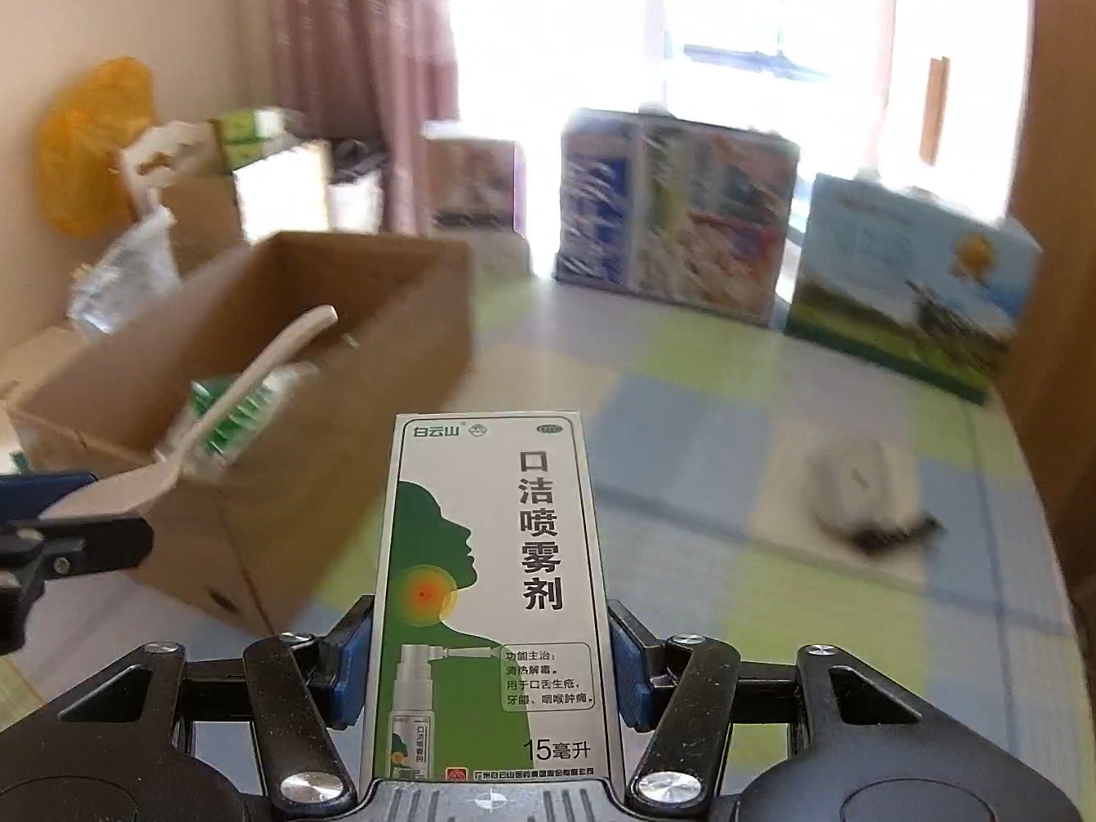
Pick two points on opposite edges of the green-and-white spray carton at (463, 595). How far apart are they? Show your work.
Physical size ~ 4.9 cm
Edge pixels: (375, 592), (604, 600)
Size in pixels = sqrt((604 - 375)**2 + (600 - 592)**2) = 229 px
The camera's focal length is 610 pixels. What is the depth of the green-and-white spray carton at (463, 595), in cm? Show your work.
Distance = focal length * physical size / size in pixels = 610 * 4.9 / 229 = 13.1 cm
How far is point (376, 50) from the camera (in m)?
1.451
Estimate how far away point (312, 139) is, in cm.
140.3
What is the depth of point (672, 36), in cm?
135.2
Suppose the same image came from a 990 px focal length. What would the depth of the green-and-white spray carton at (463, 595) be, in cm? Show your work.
Distance = focal length * physical size / size in pixels = 990 * 4.9 / 229 = 21.2 cm
